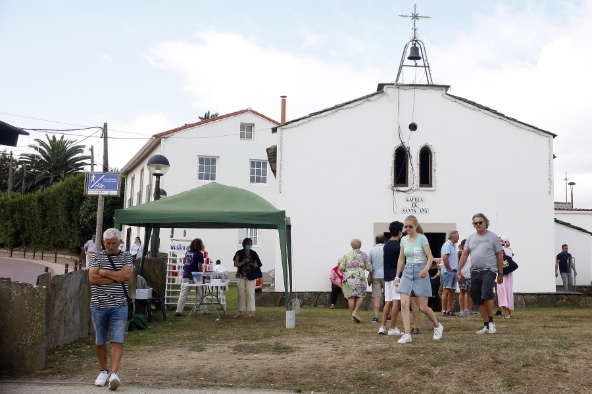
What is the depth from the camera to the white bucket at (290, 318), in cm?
1148.4
